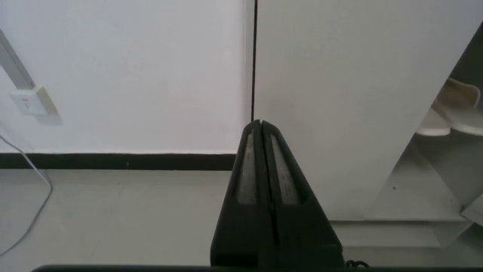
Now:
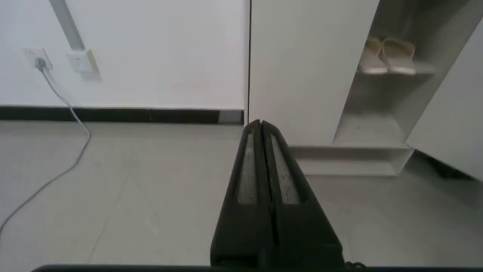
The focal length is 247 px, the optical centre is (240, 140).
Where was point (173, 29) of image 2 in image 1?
[147, 62]
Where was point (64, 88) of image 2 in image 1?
[15, 132]
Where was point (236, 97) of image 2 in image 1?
[233, 139]
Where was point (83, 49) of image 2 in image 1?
[32, 88]
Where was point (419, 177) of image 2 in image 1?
[473, 249]
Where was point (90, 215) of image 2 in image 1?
out of view
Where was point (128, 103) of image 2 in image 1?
[98, 148]
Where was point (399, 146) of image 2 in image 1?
[453, 219]
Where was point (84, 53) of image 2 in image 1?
[33, 93]
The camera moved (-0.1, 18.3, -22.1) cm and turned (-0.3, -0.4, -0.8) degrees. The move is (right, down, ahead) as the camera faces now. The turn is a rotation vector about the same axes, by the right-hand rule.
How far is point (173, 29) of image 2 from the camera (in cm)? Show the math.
In image 1: (147, 62)
Lens distortion: small
Corrected for the turn = (147, 62) rotated by (0.3, 0.4, 0.8) degrees = (150, 60)
Parallax in y = 60 − 29 = 31 px
Pixels from centre = 60 − 140 = -80 px
Depth = (focal length × move down − pixels from centre × move ahead) / parallax = (247 × 18.3 − (-80) × (-22.1)) / 31 = (4520.1 − 1768) / 31 = 2752.1 / 31 = 88.8 cm
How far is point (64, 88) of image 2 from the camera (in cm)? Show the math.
In image 1: (15, 132)
Lens distortion: small
Corrected for the turn = (15, 132) rotated by (0.3, 0.4, 0.8) degrees = (18, 128)
Parallax in x = 18 − 64 = -46 px
Pixels from centre = 18 − 240 = -222 px
Depth = (focal length × move right − pixels from centre × move ahead) / parallax = (247 × (-0.1) − (-222) × (-22.1)) / (-46) = (-24.7 − 4906.2) / (-46) = -4930.9 / (-46) = 107.2 cm
